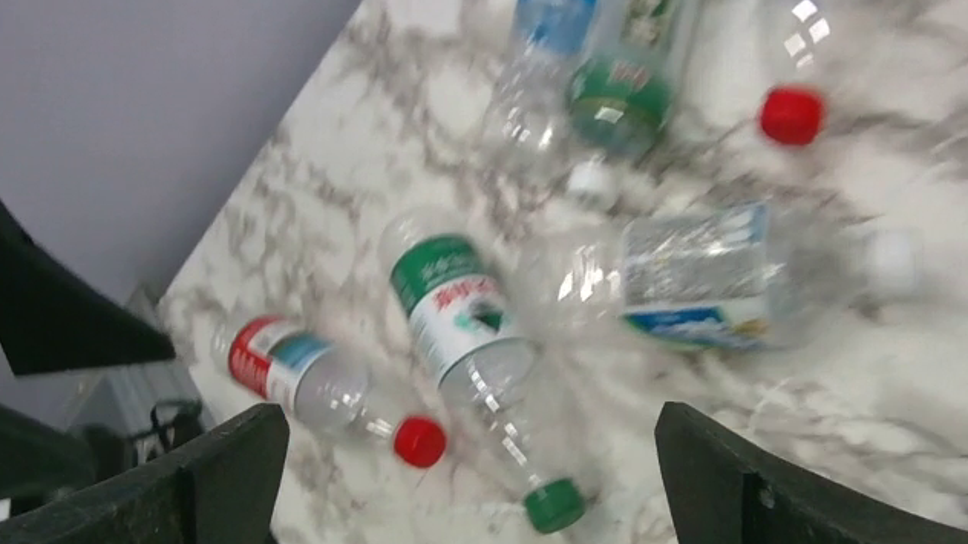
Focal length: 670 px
Suppose the white cap @ (892, 244) is pushed on its right side, camera view. Does it slide toward the bottle @ (346, 400)?
A. yes B. no
A

Which way would a fan aimed from the white cap @ (892, 244) at the bottle @ (346, 400) push the air, left or right as seen by the camera?
A. left B. right
A

First claim: the bottle @ (346, 400) is nearer the camera than the white cap @ (892, 244). Second claim: the white cap @ (892, 244) is nearer the camera than the bottle @ (346, 400). Which is false, the second claim or the first claim?
A. the second claim B. the first claim
B

